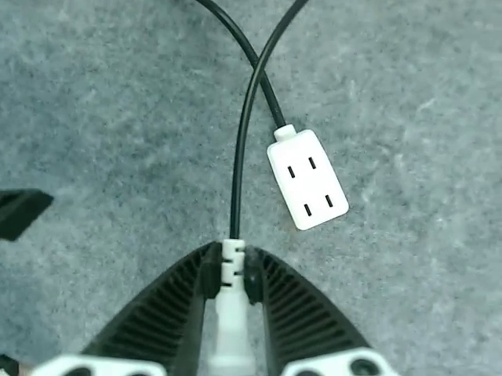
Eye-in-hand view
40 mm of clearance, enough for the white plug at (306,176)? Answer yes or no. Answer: Yes.
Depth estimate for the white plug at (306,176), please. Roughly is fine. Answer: Approximately 185 mm.
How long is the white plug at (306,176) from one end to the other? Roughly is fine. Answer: Approximately 56 mm.
